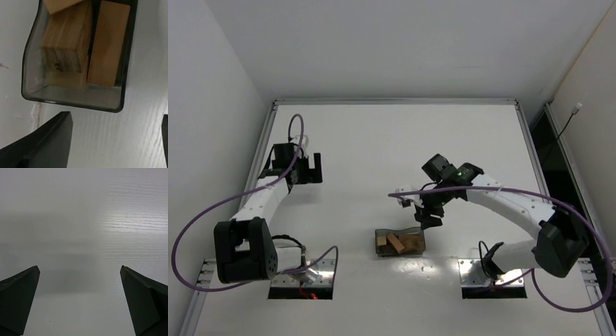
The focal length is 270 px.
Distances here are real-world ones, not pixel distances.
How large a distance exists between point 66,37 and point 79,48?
0.013m

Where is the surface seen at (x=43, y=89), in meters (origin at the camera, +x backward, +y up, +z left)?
(-0.219, -0.004, 0.031)

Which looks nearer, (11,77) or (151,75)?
(151,75)

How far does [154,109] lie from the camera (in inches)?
9.88

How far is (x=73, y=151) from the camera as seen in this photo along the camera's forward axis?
0.280 m

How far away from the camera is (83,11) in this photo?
0.212 meters

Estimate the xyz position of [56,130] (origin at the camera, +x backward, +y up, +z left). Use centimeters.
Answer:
(-12.0, -2.1, 1.2)

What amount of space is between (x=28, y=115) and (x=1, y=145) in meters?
0.047

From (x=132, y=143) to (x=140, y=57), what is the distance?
8.6 centimetres

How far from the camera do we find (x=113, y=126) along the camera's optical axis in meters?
0.264

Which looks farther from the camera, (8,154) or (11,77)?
(11,77)

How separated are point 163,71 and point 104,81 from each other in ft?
0.182

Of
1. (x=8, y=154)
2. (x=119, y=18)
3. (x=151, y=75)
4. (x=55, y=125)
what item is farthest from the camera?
(x=151, y=75)

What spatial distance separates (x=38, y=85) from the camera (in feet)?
0.720

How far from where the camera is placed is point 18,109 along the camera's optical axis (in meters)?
0.282

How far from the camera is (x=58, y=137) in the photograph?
124mm

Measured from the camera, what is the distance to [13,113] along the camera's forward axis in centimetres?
28.4

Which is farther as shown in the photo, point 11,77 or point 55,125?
point 11,77

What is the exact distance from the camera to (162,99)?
0.810ft

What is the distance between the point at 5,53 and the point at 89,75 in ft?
0.294

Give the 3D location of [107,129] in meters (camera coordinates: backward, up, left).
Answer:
(-0.267, -0.045, -0.023)

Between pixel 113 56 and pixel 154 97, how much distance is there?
0.057m

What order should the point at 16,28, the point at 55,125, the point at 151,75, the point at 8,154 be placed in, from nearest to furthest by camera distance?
the point at 8,154
the point at 55,125
the point at 151,75
the point at 16,28
